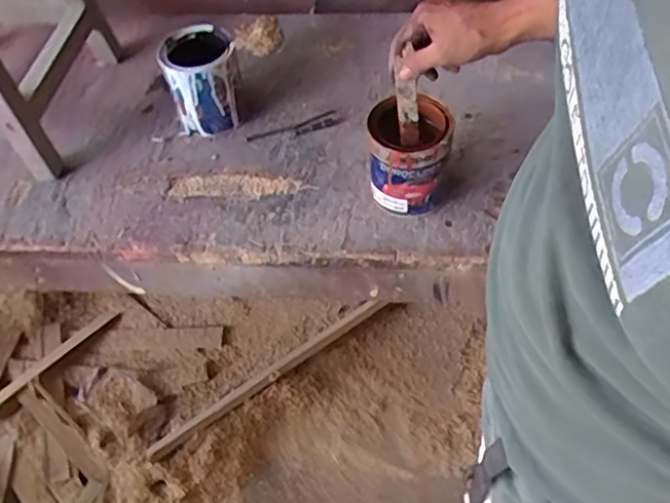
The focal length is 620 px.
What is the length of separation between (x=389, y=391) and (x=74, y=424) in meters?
0.778

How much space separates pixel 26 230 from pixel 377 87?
59.0 centimetres

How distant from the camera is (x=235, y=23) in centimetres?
112.6

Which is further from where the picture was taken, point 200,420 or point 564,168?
point 200,420

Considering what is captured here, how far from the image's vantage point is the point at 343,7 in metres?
1.247

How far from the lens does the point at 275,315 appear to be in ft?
5.565

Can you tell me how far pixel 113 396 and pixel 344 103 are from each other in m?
0.990

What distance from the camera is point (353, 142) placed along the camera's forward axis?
949 millimetres

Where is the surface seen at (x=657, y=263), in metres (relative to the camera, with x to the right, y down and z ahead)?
(0.112, 0.004, 0.216)

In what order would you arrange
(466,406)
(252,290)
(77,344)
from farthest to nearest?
(77,344) → (466,406) → (252,290)

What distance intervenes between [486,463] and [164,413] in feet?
3.837

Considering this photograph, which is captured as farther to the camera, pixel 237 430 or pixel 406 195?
pixel 237 430

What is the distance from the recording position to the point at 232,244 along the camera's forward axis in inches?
33.96

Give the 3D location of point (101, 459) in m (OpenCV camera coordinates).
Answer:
(-0.555, 0.495, 1.483)

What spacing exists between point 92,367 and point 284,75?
3.305 ft

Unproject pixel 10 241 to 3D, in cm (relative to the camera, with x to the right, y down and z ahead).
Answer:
(-47.5, -1.5, 91.2)

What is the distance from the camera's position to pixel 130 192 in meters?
0.932

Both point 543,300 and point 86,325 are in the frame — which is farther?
point 86,325

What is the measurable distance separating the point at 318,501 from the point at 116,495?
0.465 m

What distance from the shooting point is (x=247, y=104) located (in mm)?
1007

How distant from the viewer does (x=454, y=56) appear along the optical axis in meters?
0.635

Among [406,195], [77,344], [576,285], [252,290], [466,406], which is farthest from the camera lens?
[77,344]

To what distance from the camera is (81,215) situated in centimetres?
91.6
